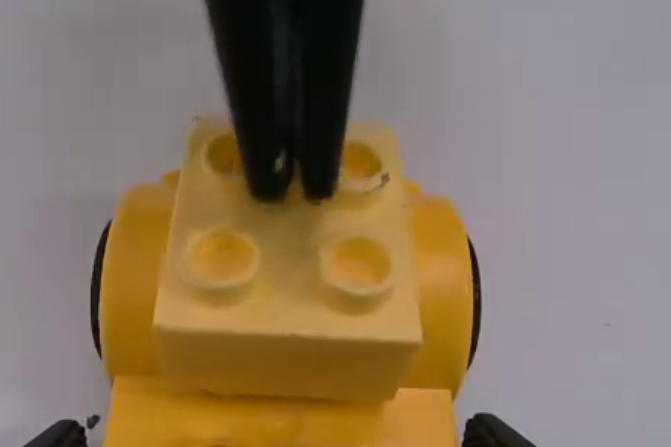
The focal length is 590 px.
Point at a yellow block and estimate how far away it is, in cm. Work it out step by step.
Pixel: (287, 299)
Edge pixels: (164, 256), (411, 264)
Apparent span = √((411 - 164)² + (264 - 256)²) = 247 px
Real span ≈ 3.2 cm
Depth = focal length · real span / apparent span = 590 · 3.2 / 247 = 7.6 cm
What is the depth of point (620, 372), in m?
0.115
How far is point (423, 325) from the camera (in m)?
0.085
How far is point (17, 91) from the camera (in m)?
0.149
